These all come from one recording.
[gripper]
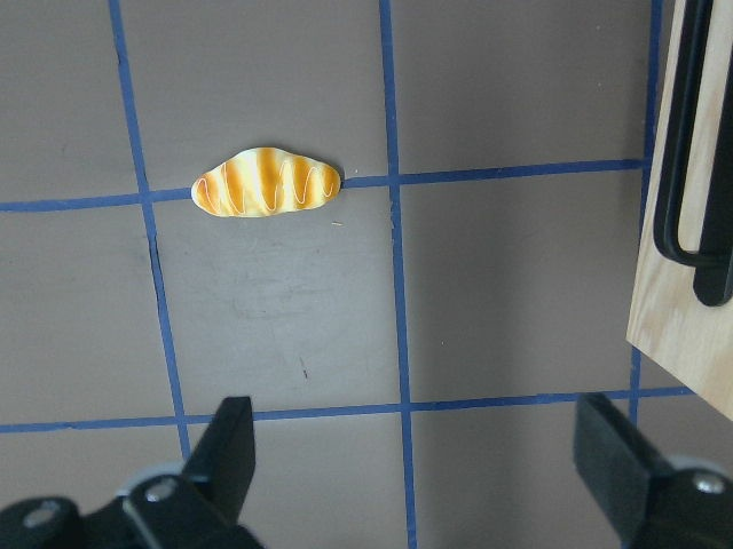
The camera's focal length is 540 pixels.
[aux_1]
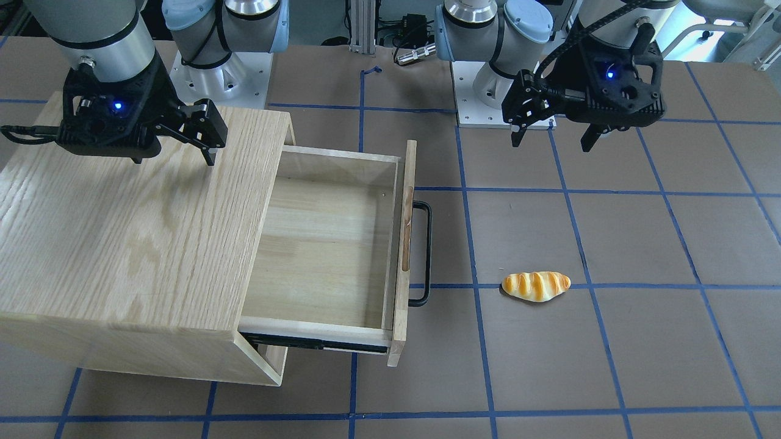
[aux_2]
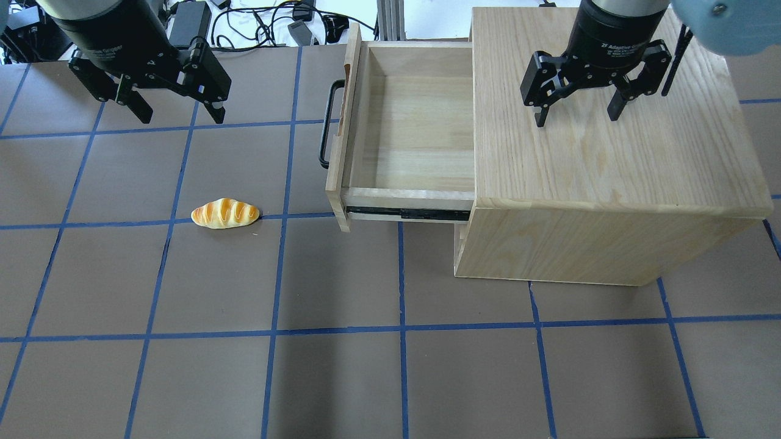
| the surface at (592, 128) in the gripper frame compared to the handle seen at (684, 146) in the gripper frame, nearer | the handle seen at (684, 146) in the gripper frame |
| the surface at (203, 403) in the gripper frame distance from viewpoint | 56.1 cm |
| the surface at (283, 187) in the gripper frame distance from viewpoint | 47.7 cm |
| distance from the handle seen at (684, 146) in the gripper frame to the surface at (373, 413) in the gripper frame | 39.0 cm |
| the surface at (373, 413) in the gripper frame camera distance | 56.1 cm |
